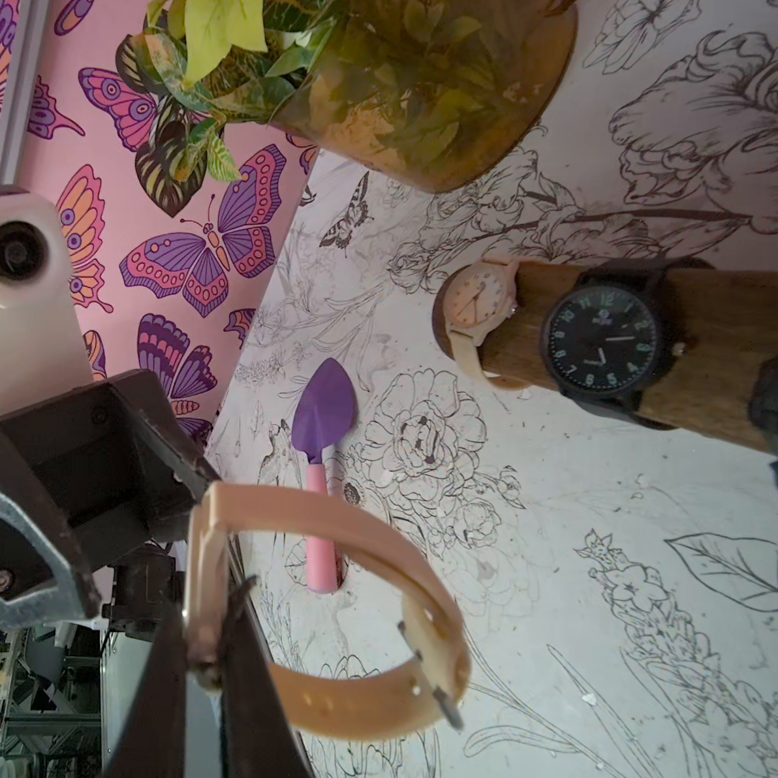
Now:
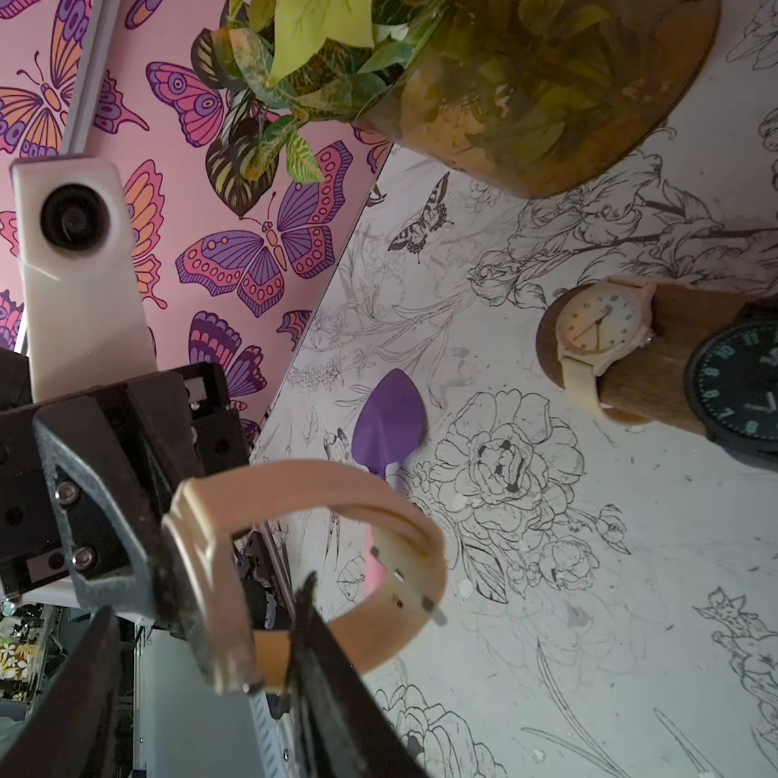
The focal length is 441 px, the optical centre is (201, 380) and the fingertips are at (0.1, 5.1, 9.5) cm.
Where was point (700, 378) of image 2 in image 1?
[551, 341]
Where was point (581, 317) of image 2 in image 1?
[462, 294]
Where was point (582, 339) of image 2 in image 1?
[463, 314]
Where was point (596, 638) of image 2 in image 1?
[501, 588]
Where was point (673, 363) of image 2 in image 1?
[533, 330]
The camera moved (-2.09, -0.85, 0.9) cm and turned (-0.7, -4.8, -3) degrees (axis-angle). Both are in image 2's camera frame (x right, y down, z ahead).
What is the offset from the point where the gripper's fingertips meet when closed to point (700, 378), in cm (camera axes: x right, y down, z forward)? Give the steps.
Same point in image 1: (551, 341)
Lens distortion: small
Corrected for the turn = (551, 341) rotated by (0.7, 4.8, 3) degrees = (618, 353)
Shift in x = 618 - 700 = -82 px
Pixels from centre = 618 - 201 = 417 px
Depth = (focal length * move right - pixels from centre * move ahead) / shift = (441 * (-2.09) - 417 * 0.9) / (-82) = (-921.69 - 375.3) / (-82) = -1296.99 / (-82) = 15.8 cm
Right of the camera = (x - centre x) * depth / focal length = (700 - 201) * 15.8 / 441 = 17.9 cm
Down from the camera = (y - centre y) * depth / focal length = (378 - 380) * 15.8 / 441 = -0.1 cm
Offset = (right, down, depth) - fingertips = (17.9, -0.1, 15.8) - (0.1, 5.1, 9.5) = (17.8, -5.2, 6.3) cm
Is that point where the fingertips would close? no
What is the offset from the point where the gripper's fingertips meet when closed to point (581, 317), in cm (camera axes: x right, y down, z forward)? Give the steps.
Same point in image 1: (462, 294)
Lens distortion: small
Corrected for the turn = (462, 294) rotated by (0.7, 4.8, 3) degrees = (520, 299)
Shift in x = 520 - 581 = -61 px
Pixels from centre = 520 - 201 = 319 px
Depth = (focal length * move right - pixels from centre * move ahead) / shift = (441 * (-2.09) - 319 * 0.9) / (-61) = (-921.69 - 287.1) / (-61) = -1208.79 / (-61) = 19.8 cm
Right of the camera ≈ 17.1 cm
Down from the camera ≈ -2.6 cm
Offset = (right, down, depth) - fingertips = (17.1, -2.6, 19.8) - (0.1, 5.1, 9.5) = (17.0, -7.7, 10.3) cm
Is that point where the fingertips would close? no
